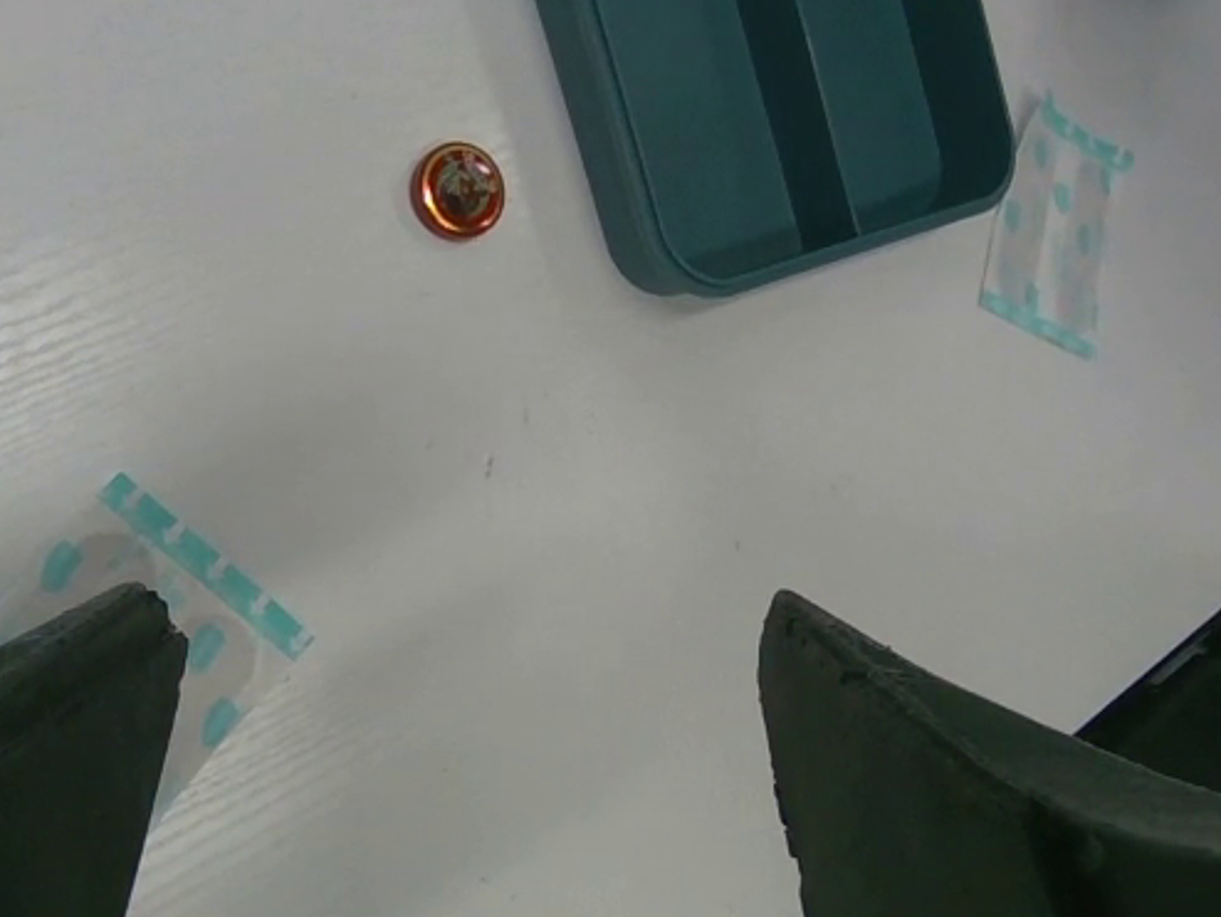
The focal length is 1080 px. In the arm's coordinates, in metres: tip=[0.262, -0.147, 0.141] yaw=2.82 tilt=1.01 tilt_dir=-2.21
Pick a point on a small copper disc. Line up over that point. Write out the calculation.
Small copper disc: at (456, 186)
Going straight down, the gripper lands at: (250, 570)
Offset right in the picture ≈ 0.053 m
Offset up in the picture ≈ 0.103 m
Picture right, in the arm's axes = (cos(yaw), sin(yaw)) = (cos(2.82), sin(2.82)) = (-0.949, 0.316)
Picture up, in the arm's axes = (-sin(yaw), cos(yaw)) = (-0.316, -0.949)
Move = offset right · picture right + offset up · picture up = 0.053 · (-0.949, 0.316) + 0.103 · (-0.316, -0.949) = (-0.083, -0.081) m
New position = tip + move = (0.262, -0.147) + (-0.083, -0.081) = (0.179, -0.228) m
Distance to move = √((-0.083)² + (-0.081)²) = 0.116 m
Lined up to begin with (within 0.02 m)? 0.116 ≥ 0.02, so no
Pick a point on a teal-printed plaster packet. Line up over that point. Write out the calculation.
Teal-printed plaster packet: at (1073, 164)
Going straight down, the gripper lands at: (250, 570)
Offset right in the picture ≈ 0.318 m
Offset up in the picture ≈ 0.152 m
Picture right, in the arm's axes = (cos(yaw), sin(yaw)) = (cos(2.82), sin(2.82)) = (-0.949, 0.316)
Picture up, in the arm's axes = (-sin(yaw), cos(yaw)) = (-0.316, -0.949)
Move = offset right · picture right + offset up · picture up = 0.318 · (-0.949, 0.316) + 0.152 · (-0.316, -0.949) = (-0.350, -0.044) m
New position = tip + move = (0.262, -0.147) + (-0.350, -0.044) = (-0.088, -0.191) m
Distance to move = √((-0.350)² + (-0.044)²) = 0.353 m
Lined up to begin with (within 0.02 m)? 0.353 ≥ 0.02, so no
